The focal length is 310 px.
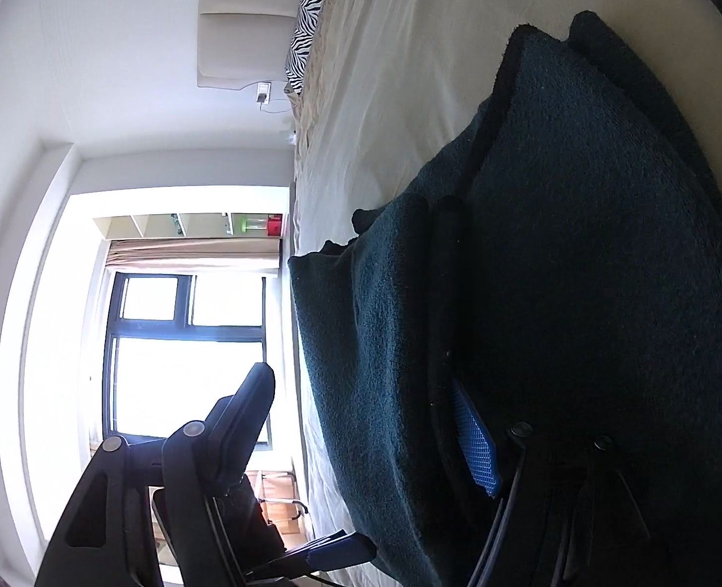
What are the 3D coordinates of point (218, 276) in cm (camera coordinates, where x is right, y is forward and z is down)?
(-141.4, 282.4, -16.3)

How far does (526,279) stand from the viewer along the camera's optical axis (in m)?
0.117

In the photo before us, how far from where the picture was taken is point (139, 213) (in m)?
2.060

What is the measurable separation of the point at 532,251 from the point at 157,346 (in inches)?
125.64

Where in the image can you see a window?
(187, 346)

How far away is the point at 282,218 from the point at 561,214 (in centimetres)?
260.1

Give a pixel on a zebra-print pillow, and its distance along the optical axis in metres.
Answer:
(308, 29), 0.921 metres

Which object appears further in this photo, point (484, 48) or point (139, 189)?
point (139, 189)

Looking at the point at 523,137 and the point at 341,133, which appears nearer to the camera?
the point at 523,137

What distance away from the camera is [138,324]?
2.487 m

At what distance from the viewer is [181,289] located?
2.707 meters

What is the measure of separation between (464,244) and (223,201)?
93.59 inches

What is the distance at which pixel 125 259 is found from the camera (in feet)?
7.682

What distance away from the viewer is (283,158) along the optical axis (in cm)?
216.6

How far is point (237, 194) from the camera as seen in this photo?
2.094 m

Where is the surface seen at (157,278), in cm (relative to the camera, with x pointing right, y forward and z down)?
(-211.3, 269.1, -14.9)

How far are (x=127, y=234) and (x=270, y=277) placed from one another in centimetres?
159.9

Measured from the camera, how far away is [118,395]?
221.0cm

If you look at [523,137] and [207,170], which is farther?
[207,170]
